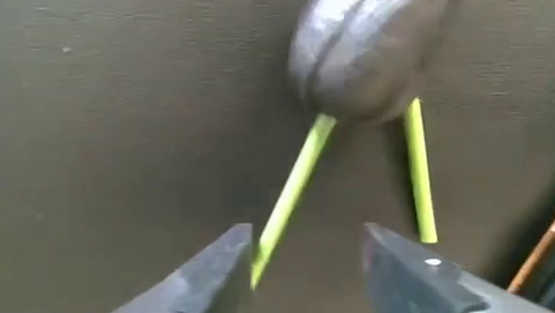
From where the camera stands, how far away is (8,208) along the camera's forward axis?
11.4cm

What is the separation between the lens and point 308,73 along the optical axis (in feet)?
0.28

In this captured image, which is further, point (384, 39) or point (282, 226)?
point (282, 226)

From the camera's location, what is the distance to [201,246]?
0.12 metres

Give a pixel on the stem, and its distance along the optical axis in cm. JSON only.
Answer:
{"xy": [268, 238], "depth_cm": 11.4}

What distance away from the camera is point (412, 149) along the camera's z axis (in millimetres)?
113

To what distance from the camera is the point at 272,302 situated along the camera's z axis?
129mm

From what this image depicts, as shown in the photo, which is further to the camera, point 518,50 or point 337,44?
point 518,50

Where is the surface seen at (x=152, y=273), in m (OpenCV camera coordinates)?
(-0.042, 0.039, 0.124)

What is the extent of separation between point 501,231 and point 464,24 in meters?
0.07

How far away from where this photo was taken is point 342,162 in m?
0.12

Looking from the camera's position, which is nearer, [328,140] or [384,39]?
[384,39]

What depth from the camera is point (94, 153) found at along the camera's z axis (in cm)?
11.1

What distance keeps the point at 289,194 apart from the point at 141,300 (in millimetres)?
56

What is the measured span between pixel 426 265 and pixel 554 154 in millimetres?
75

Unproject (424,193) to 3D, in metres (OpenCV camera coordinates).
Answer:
(0.046, 0.012, 0.116)

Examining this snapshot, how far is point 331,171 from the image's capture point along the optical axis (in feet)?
0.38

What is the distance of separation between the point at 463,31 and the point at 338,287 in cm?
8.9
